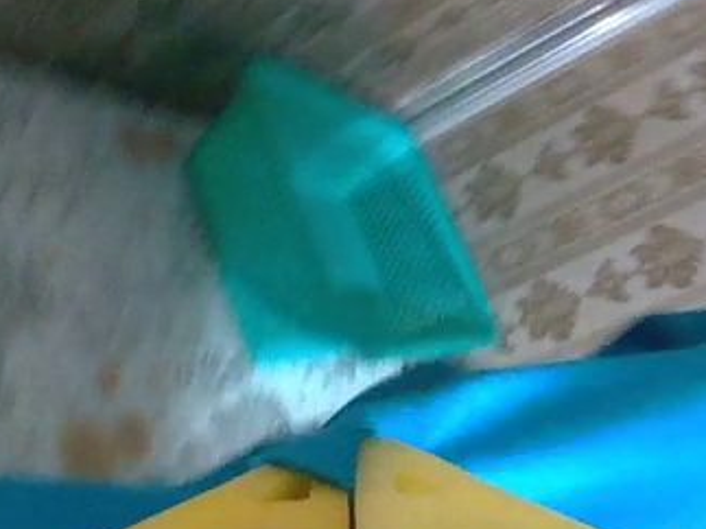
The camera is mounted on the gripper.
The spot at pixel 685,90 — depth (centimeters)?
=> 85.9 centimeters
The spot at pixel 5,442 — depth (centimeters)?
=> 45.0 centimeters
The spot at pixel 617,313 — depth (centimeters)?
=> 88.5 centimeters
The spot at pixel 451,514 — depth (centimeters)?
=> 7.6 centimeters
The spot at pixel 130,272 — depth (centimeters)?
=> 59.8 centimeters
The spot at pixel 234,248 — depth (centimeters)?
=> 68.0 centimeters
